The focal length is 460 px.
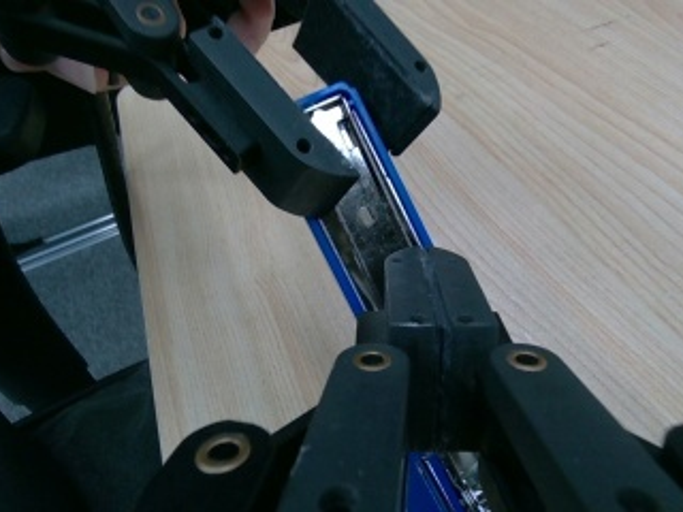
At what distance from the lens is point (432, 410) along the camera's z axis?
7.9 cm

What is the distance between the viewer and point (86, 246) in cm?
124.0

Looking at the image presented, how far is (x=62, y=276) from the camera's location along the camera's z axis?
118.8 cm

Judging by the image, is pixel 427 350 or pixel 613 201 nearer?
pixel 427 350

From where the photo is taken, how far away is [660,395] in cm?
14.3

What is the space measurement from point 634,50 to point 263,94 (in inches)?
10.94

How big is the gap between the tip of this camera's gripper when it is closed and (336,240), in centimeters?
2.4

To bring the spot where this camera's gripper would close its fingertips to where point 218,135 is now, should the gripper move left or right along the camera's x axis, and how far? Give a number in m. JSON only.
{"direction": "left", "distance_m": 0.043}

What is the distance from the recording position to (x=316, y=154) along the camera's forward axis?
0.09m

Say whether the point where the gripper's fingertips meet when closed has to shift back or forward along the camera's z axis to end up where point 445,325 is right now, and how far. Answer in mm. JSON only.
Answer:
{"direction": "back", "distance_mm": 35}

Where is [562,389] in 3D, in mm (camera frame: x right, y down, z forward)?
(31, 18, 61)

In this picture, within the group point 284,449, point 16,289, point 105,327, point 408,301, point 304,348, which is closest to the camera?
point 284,449

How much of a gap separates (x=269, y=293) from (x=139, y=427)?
130mm

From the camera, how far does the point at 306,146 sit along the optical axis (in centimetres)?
8.9

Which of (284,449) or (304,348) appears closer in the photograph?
(284,449)

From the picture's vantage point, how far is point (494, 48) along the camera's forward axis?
295 millimetres

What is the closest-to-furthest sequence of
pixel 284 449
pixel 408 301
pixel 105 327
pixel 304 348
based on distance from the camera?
pixel 284 449 → pixel 408 301 → pixel 304 348 → pixel 105 327

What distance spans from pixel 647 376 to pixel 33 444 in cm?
28.1

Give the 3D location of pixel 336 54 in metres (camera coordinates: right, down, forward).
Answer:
(-0.001, -0.052, 0.121)

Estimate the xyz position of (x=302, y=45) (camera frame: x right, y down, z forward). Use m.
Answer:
(-0.011, -0.058, 0.129)

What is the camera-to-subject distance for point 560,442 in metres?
0.05

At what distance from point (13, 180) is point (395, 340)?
1757 millimetres

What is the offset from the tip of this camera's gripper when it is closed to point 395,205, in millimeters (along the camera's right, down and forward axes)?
(-6, -21, 2)

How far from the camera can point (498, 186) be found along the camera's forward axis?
217 mm

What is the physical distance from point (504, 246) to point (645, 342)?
0.212ft

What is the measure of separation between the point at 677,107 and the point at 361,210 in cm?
21.6
